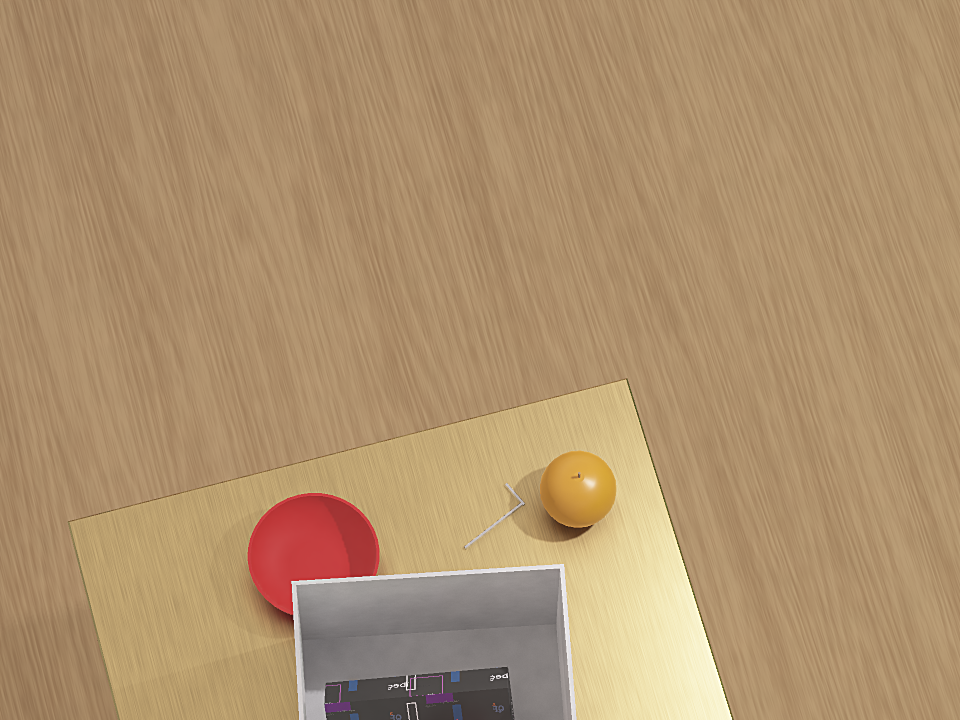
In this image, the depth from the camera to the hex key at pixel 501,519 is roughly 4.25 metres.
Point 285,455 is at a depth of 5.27 metres.
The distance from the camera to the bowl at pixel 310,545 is 4.24 metres.
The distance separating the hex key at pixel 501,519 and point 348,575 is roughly 0.16 metres.
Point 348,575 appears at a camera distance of 4.23 metres.
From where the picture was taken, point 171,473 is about 5.26 metres away.
